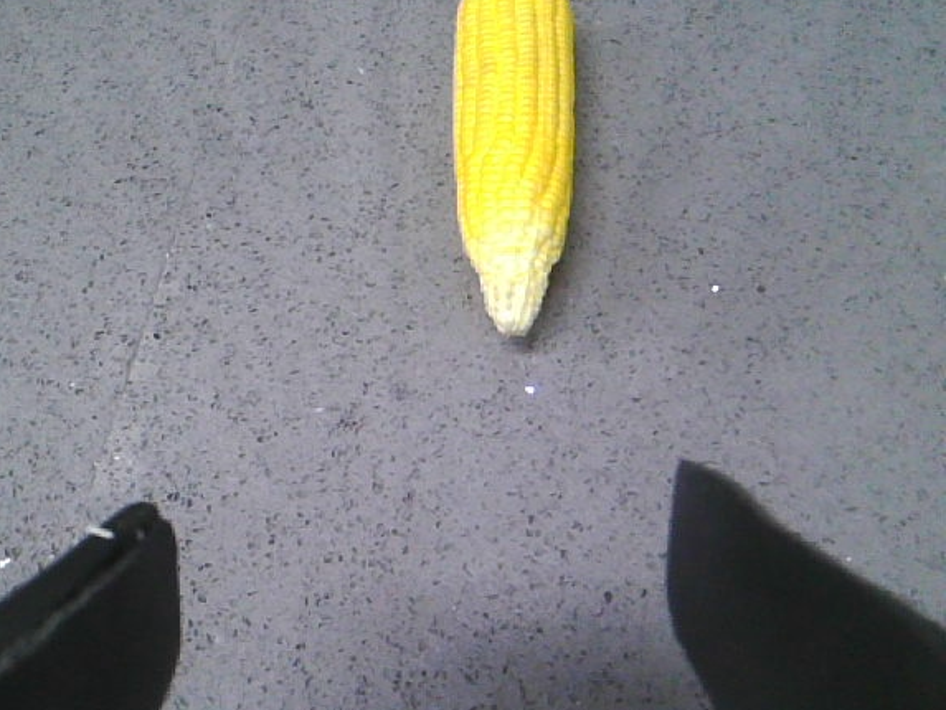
Which way to the corn at (514,66) from the tool tip, left or right? Tell me briefly.
Answer: Right, that's it.
How far in the gripper's pointing direction does the corn at (514,66) lie beyond the fingertips? Tell me briefly.
Answer: 9.5 inches.
How much should the hand move up or down, in its own frame, to line up with the corn at (514,66)? Answer in a sentence.
Answer: The corn at (514,66) is 2.2 inches up.
